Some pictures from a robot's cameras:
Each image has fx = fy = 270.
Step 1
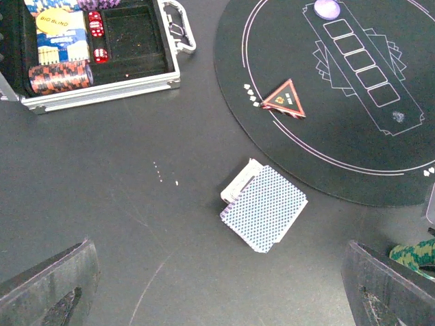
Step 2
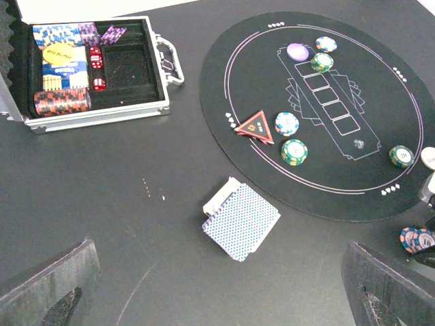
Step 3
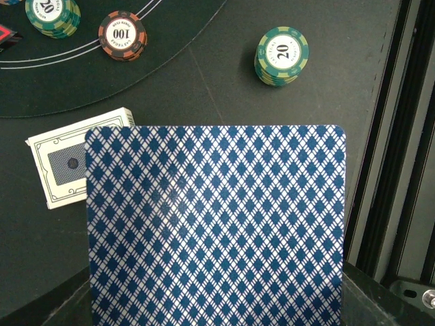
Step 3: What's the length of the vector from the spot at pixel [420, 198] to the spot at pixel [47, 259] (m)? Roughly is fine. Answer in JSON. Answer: {"result_m": 0.34}
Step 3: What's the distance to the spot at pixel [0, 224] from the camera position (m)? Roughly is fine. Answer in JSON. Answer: {"result_m": 0.25}
